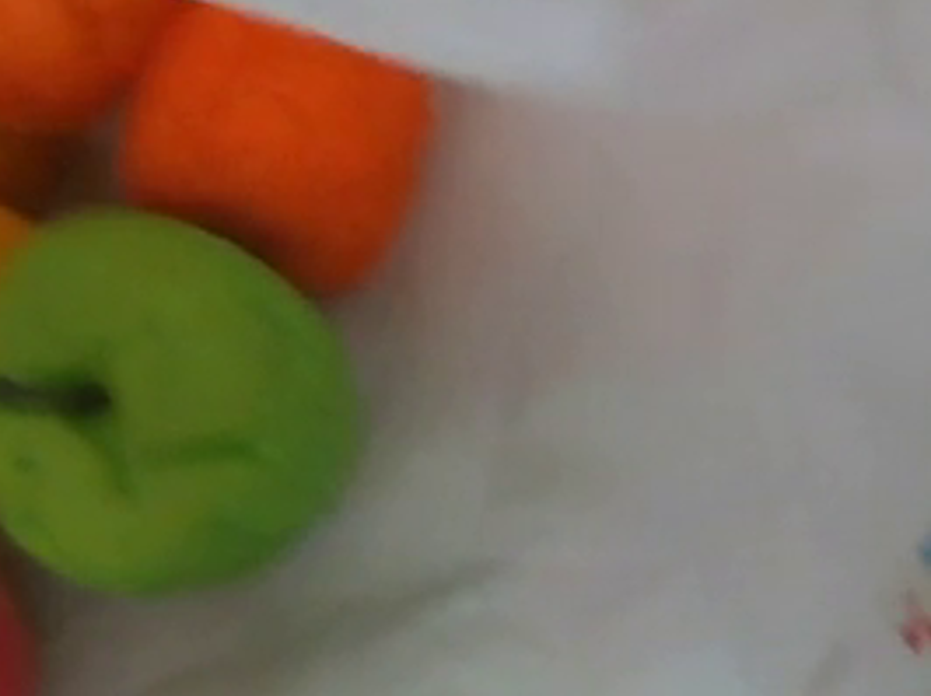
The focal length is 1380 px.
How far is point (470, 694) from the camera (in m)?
0.244
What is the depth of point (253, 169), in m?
0.256
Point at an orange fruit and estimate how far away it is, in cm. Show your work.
Location: (278, 138)
Opposite edges: (135, 92), (412, 202)
Apparent span = sqrt((412 - 135)**2 + (202 - 92)**2) = 298 px
Physical span ~ 5.8 cm
Distance = focal length * physical span / apparent span = 1380 * 5.8 / 298 = 26.9 cm
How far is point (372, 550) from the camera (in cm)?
27.5
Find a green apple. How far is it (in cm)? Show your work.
Location: (152, 393)
Opposite edges: (57, 568), (249, 256)
Apparent span = sqrt((249 - 57)**2 + (568 - 256)**2) = 366 px
Physical span ~ 6.2 cm
Distance = focal length * physical span / apparent span = 1380 * 6.2 / 366 = 23.4 cm
